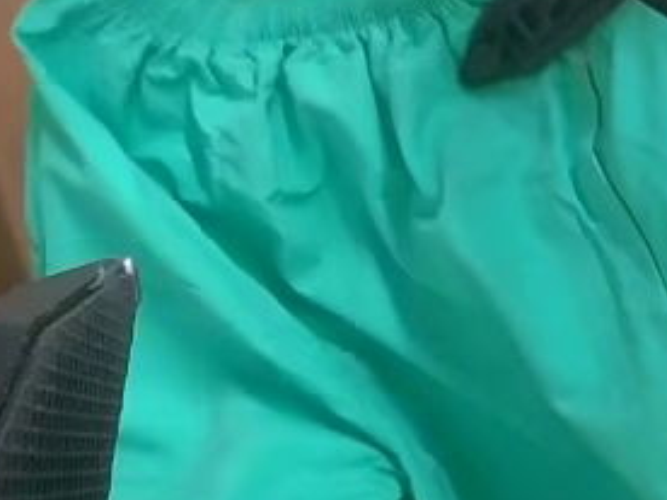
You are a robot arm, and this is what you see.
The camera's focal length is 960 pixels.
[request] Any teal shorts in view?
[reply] yep
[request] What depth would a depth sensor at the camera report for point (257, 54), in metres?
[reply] 0.386 m
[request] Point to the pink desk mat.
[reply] The camera can't see the pink desk mat from here.
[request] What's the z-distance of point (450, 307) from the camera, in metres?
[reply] 0.355 m
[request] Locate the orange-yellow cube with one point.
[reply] The camera can't see the orange-yellow cube from here.
